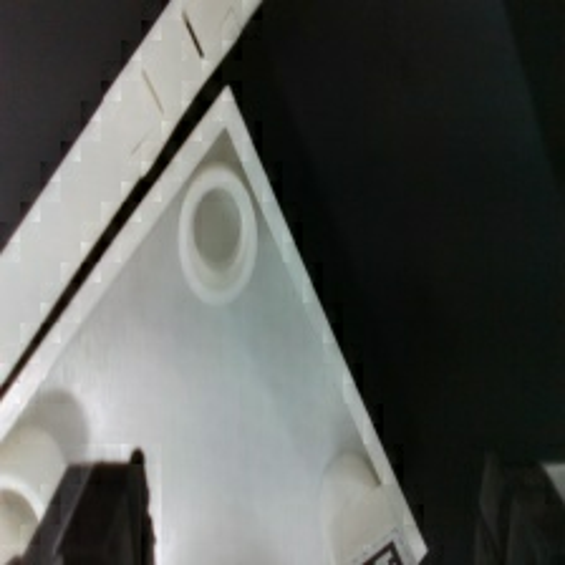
[INFO] depth to the tabletop seen at <203, 379>: 20.3 centimetres.
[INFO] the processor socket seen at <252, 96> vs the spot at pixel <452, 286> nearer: Processor socket not found.
[INFO] round socket visible: 1.
